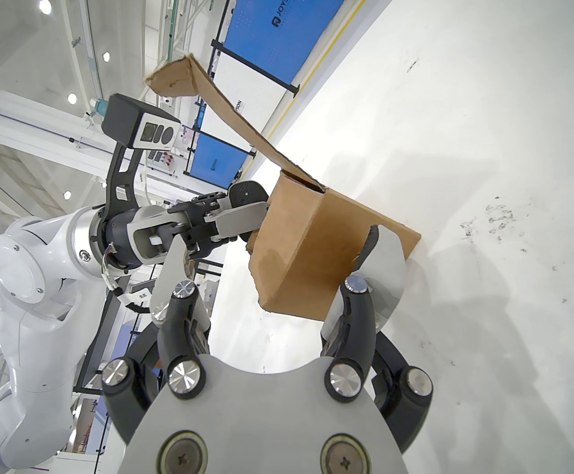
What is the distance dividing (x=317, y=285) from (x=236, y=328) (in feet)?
1.023

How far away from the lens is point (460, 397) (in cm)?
9.2

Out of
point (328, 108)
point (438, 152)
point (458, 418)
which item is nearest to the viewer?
point (458, 418)

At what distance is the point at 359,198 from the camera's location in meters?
0.199

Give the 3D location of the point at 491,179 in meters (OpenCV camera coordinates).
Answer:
(0.117, -0.029, 0.106)

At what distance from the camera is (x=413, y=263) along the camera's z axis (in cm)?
13.5

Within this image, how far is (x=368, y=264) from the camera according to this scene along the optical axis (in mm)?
83

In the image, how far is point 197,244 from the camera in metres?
0.173

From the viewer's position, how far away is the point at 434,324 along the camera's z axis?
0.113 m

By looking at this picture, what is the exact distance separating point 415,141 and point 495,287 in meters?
0.116

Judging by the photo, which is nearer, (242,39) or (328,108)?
(328,108)

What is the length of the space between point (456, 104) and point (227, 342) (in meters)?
0.463

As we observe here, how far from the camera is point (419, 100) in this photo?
16.4 centimetres

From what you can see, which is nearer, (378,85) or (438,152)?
(438,152)

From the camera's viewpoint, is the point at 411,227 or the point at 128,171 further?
the point at 128,171

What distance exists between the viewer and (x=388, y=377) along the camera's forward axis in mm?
74

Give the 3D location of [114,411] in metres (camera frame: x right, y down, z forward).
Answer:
(-0.045, 0.051, 0.059)

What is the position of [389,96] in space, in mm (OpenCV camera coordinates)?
(112, -131, 198)

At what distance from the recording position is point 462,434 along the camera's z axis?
86mm

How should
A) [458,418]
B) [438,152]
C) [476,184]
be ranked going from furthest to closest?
[438,152], [476,184], [458,418]

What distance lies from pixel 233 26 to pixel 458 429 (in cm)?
314.5

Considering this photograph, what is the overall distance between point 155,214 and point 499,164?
240 millimetres

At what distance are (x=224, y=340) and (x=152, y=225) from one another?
339 millimetres
